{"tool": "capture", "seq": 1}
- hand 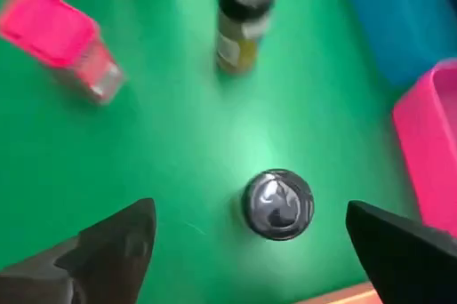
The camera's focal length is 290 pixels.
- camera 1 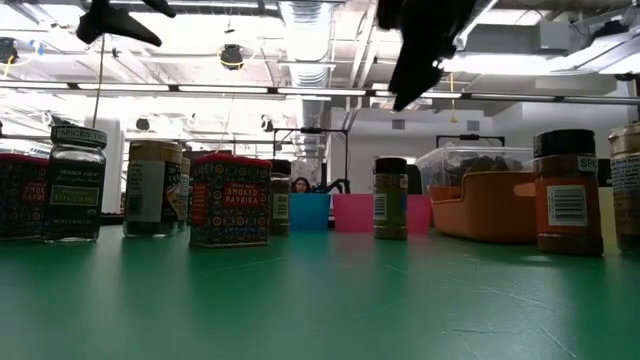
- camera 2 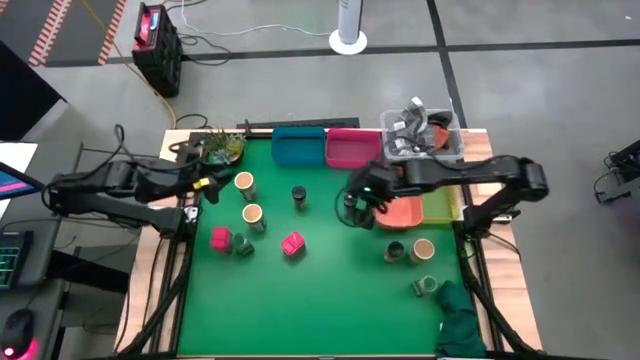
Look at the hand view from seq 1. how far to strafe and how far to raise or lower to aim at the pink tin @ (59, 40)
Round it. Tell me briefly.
Approximately 14cm to the left and 7cm up.
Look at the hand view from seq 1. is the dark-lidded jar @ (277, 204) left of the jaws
No
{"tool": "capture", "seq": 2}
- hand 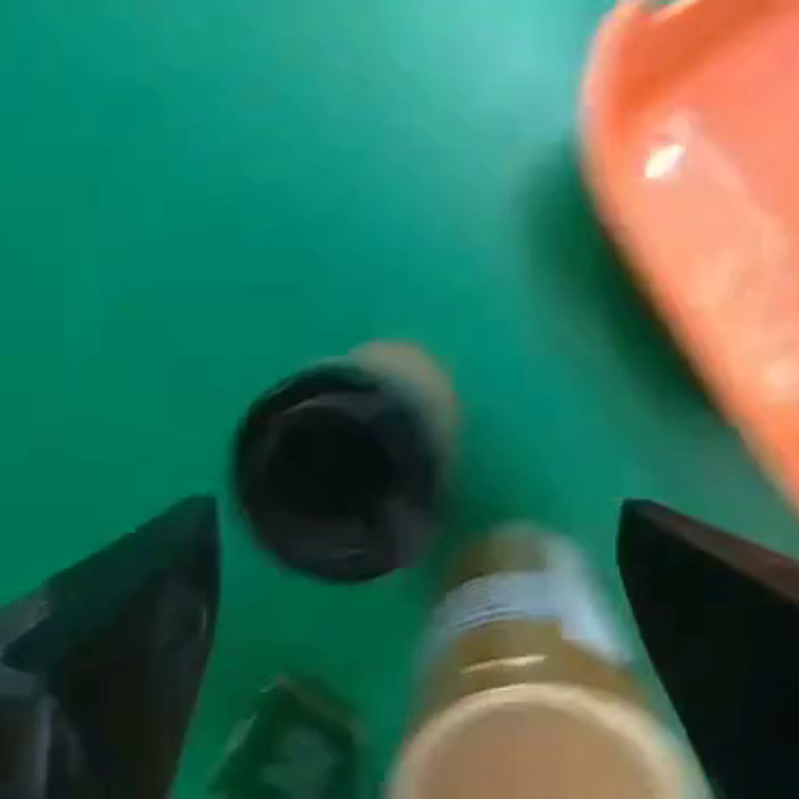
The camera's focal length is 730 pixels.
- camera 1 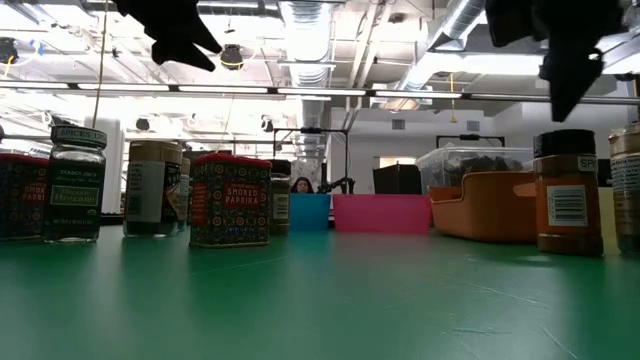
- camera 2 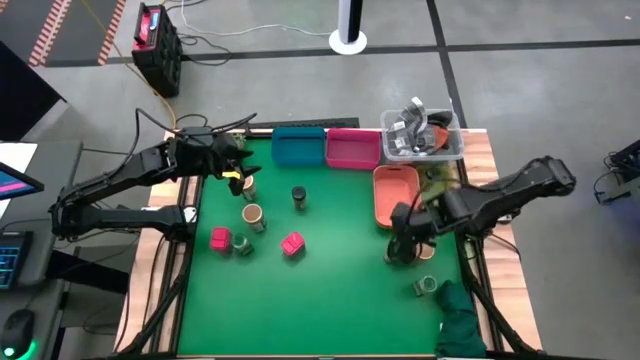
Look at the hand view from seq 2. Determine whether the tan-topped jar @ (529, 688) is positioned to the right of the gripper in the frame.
Yes
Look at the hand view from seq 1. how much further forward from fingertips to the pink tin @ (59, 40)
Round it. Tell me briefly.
14cm in the pointing direction.
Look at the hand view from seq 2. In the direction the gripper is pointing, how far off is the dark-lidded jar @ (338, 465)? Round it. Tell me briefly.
Looks like 3cm.
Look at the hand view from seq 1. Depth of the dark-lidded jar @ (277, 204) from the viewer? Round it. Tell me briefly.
17cm, roughly.
